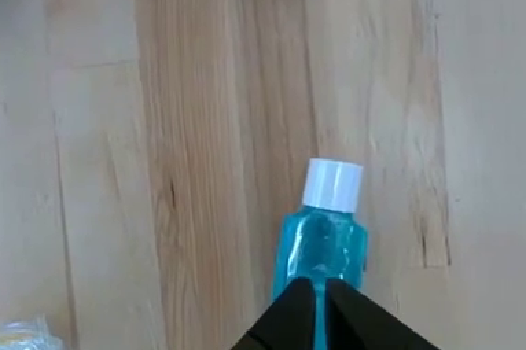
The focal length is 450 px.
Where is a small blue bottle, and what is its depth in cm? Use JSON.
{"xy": [323, 243], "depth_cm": 17.9}
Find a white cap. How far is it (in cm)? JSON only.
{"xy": [333, 188], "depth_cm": 17.6}
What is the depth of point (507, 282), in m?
0.19
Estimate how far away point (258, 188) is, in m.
0.20
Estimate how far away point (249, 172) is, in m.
0.20
